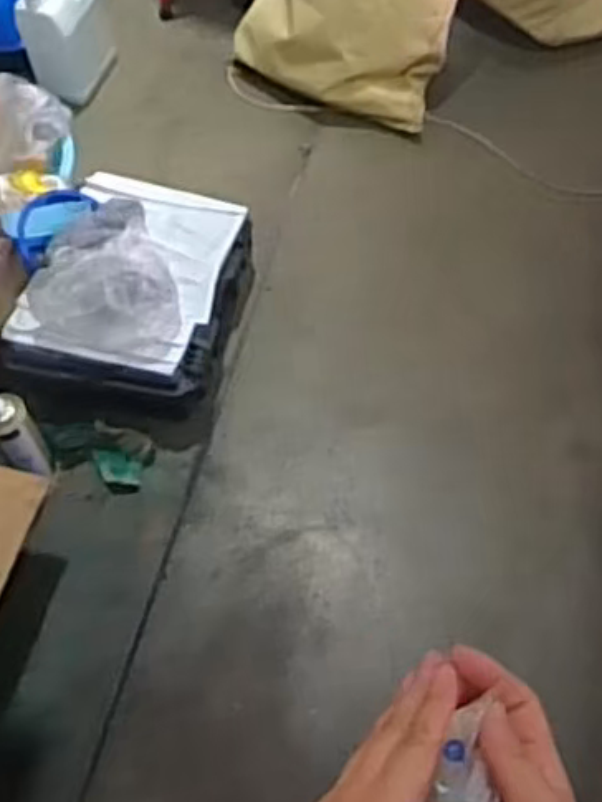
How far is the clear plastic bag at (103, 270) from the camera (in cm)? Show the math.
Opposite edges: (112, 199), (111, 356)
True size ≈ 24.7 cm
Size in pixels = √((112 - 111)² + (356 - 199)²) = 157 px
Focal length ≈ 980 px
Distance = focal length · true size / size in pixels = 980 · 24.7 / 157 = 154.2 cm
